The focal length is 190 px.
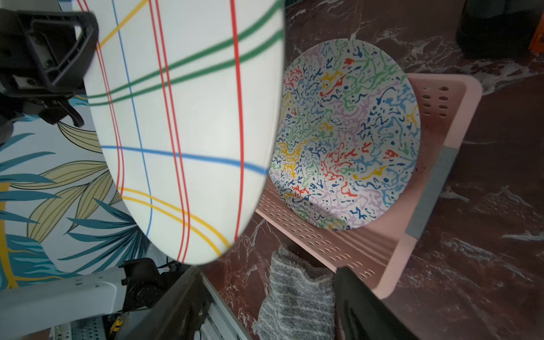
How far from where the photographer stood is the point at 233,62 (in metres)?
0.07

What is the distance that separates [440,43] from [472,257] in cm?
26.3

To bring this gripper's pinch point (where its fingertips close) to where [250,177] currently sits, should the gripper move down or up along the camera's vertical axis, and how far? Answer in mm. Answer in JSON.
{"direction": "up", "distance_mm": 46}

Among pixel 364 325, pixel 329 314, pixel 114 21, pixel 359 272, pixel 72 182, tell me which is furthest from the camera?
pixel 72 182

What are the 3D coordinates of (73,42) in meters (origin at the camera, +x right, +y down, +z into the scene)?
(-0.203, -0.122, 0.200)

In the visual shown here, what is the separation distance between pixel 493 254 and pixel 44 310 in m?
0.58

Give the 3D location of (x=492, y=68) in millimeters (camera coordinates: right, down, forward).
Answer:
(267, -108, 226)

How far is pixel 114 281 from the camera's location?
1.133 feet

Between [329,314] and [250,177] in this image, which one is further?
[329,314]

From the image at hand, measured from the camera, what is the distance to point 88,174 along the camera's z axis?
551 millimetres

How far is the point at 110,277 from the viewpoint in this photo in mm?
350

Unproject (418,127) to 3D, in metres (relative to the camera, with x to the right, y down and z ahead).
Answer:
(0.153, -0.037, 0.192)

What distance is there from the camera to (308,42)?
1.481 feet

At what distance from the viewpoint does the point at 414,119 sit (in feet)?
0.64

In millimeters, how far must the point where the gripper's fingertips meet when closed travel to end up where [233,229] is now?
28

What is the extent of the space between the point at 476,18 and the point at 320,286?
329 mm

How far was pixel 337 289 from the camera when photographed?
9.5 cm

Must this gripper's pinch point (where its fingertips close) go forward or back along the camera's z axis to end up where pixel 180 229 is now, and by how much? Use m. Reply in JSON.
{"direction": "forward", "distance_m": 0.043}

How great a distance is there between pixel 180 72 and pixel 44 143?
63.8 cm

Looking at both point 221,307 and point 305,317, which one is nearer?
point 305,317

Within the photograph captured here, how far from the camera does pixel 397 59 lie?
30.4 centimetres

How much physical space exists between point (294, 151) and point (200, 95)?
25.7cm

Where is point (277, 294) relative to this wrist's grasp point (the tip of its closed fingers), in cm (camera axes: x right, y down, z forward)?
(1.4, 12.0, 17.8)

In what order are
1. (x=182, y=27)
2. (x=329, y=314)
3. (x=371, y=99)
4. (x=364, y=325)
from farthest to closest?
1. (x=329, y=314)
2. (x=371, y=99)
3. (x=182, y=27)
4. (x=364, y=325)

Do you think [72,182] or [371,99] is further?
[72,182]

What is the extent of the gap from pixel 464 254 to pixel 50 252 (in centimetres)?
88.4

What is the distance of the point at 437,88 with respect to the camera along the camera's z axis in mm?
195
